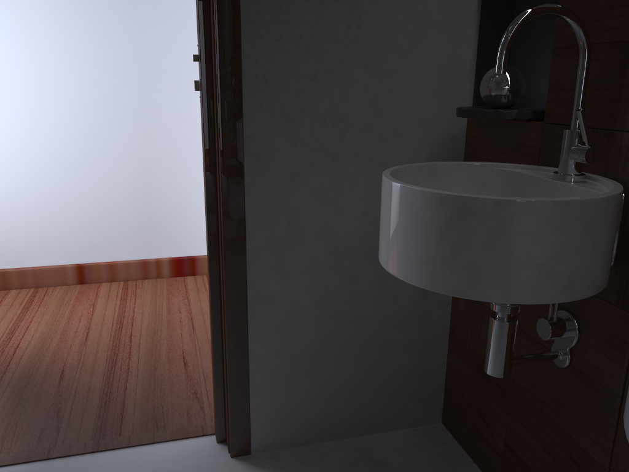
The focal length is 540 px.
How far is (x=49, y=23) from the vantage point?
8.29ft

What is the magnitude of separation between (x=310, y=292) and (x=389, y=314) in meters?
0.25

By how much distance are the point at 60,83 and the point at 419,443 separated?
2.26 meters

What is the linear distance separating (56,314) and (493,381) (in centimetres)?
195

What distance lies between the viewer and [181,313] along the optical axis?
2.51 m

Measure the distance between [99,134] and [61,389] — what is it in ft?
4.38

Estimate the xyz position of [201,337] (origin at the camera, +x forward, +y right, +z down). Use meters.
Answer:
(2.27, -0.47, 0.42)

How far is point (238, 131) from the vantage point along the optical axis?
51.9 inches

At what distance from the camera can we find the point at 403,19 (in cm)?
135

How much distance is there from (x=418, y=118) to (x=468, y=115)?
0.19 meters

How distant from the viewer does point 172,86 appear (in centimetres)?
274

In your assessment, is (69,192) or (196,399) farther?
(69,192)

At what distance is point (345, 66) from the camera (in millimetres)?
1346

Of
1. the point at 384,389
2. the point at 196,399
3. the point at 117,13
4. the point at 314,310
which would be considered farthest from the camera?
the point at 117,13

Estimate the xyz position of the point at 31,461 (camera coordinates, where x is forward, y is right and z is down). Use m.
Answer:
(1.53, -0.79, 0.63)

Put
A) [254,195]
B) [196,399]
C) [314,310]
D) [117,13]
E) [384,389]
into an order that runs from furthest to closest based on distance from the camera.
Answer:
[117,13] → [196,399] → [384,389] → [314,310] → [254,195]

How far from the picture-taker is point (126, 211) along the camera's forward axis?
112 inches

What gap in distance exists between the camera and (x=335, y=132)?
4.54 ft

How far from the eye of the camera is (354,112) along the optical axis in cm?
138

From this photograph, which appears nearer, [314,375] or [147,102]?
[314,375]

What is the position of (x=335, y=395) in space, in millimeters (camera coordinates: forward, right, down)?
(1590, 60, 465)

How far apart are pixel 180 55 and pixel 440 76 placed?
1.70 m

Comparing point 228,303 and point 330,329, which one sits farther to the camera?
point 330,329
